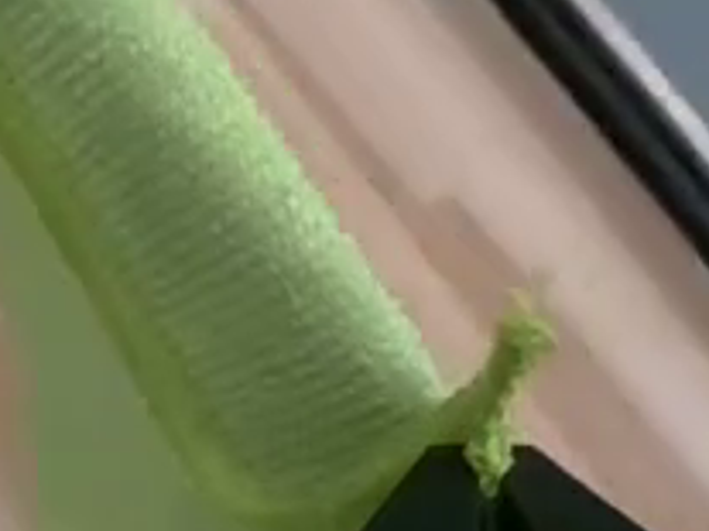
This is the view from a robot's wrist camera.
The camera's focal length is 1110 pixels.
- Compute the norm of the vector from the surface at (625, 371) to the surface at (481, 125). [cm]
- They're about 11.6cm apart.
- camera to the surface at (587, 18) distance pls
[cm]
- Its depth is about 48.4cm.
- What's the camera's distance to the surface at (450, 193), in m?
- 0.448m or so.
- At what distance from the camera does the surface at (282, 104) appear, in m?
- Estimated at 0.446m.
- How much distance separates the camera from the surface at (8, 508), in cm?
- 37.6cm, roughly.
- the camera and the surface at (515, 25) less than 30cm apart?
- nope
